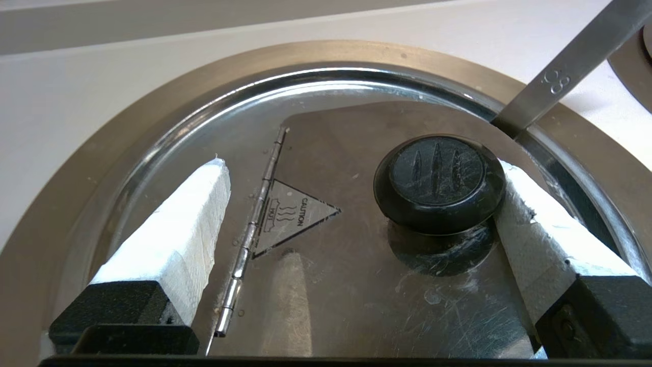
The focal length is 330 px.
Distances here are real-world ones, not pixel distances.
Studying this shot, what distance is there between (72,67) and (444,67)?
0.251 meters

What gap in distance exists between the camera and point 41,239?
13.9 centimetres

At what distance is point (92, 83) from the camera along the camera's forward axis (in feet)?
0.697

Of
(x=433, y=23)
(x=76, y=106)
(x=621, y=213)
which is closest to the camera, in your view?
(x=621, y=213)

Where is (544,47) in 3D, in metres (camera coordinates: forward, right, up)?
(0.244, 0.163, 0.104)

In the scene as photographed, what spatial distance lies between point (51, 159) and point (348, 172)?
0.156m

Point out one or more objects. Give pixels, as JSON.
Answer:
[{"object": "round shiny stainless lid", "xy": [326, 286]}]

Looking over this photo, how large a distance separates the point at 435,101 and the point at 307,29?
122 millimetres

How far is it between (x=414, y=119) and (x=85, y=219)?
17.2 centimetres

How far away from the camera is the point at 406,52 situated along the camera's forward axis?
226 millimetres

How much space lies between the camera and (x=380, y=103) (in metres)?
0.198

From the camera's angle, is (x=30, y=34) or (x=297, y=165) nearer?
(x=297, y=165)

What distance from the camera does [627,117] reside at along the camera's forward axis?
0.200m

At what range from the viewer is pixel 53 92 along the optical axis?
20.6 centimetres

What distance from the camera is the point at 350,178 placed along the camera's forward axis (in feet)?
0.532

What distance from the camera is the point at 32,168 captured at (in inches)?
6.60

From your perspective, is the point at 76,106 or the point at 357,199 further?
the point at 76,106

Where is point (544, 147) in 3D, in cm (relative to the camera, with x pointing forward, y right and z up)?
(17.4, 11.6, 2.1)
